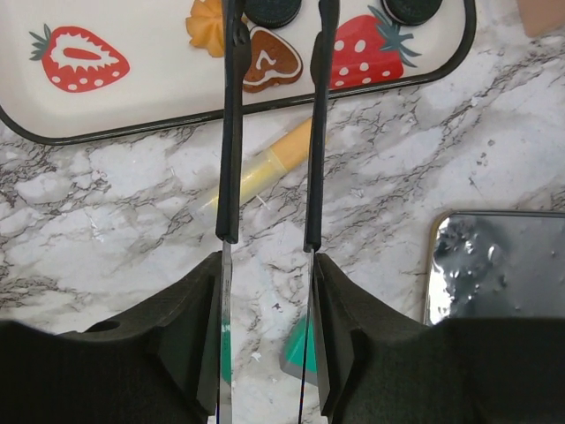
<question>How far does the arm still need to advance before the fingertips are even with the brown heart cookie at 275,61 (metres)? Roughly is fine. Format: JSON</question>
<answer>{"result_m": 0.17}</answer>
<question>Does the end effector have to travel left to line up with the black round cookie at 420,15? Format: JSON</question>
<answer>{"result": false}</answer>
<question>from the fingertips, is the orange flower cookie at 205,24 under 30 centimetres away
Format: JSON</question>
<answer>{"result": true}</answer>
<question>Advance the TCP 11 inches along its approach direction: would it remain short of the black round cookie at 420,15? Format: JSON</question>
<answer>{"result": false}</answer>
